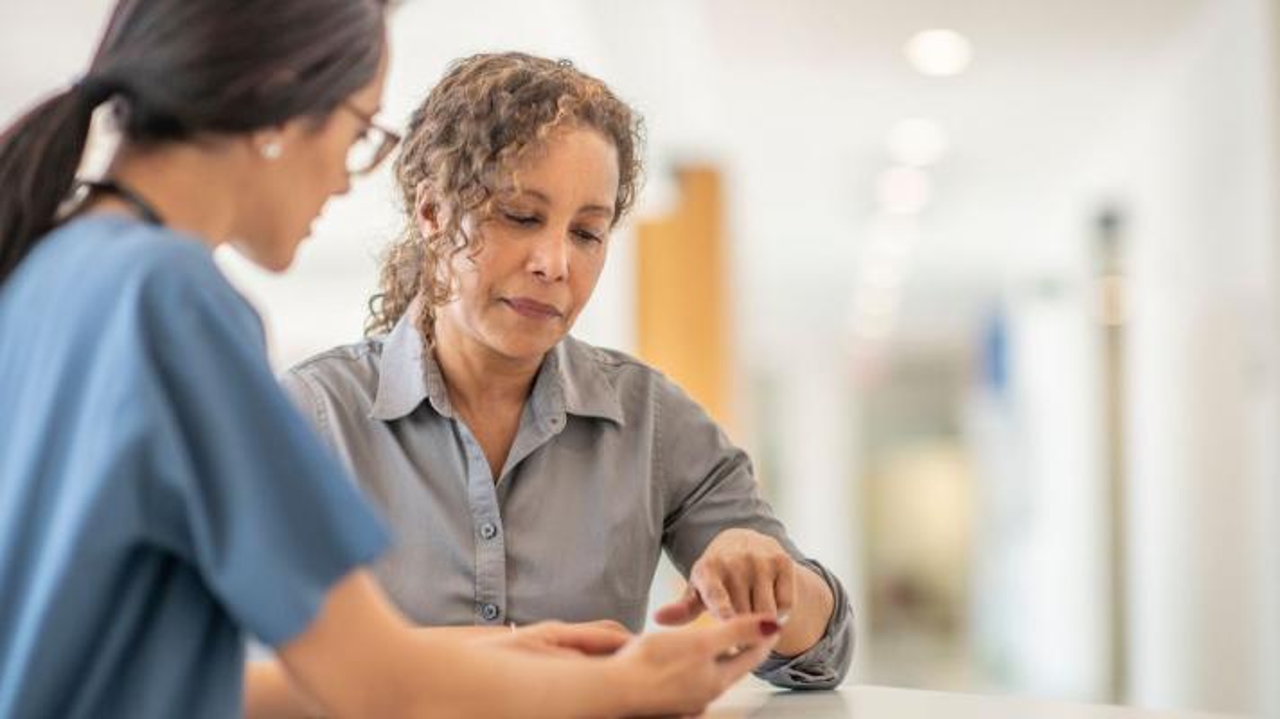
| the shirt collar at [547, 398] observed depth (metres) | 1.88 |
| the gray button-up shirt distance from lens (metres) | 1.84 |
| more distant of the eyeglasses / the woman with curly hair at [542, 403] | woman with curly hair |
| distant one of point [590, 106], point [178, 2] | point [590, 106] |
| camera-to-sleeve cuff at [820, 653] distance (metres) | 1.78 |
